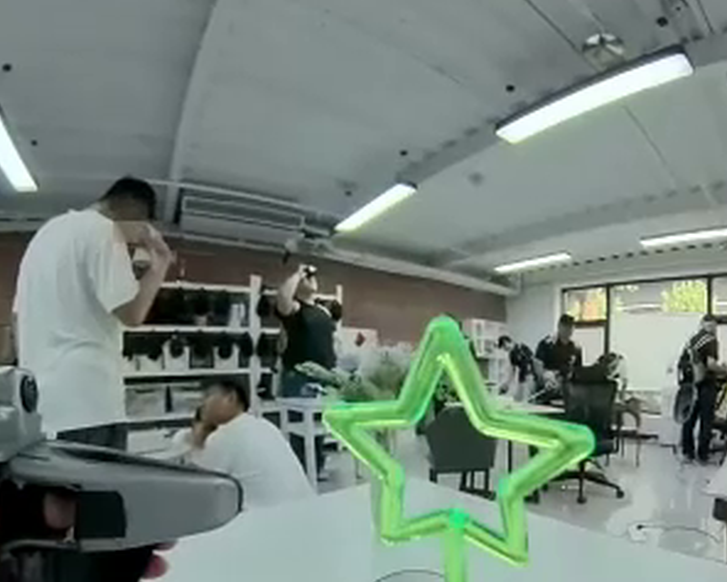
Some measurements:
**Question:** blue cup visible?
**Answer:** no

**Question:** Please identify which of pixel <335, 65> and pixel <701, 546> is nearest the camera.
**Answer:** pixel <701, 546>

**Question:** need distance pixel <271, 182> to pixel <575, 87>
Give it in feet. Digits only.
**Answer:** 12

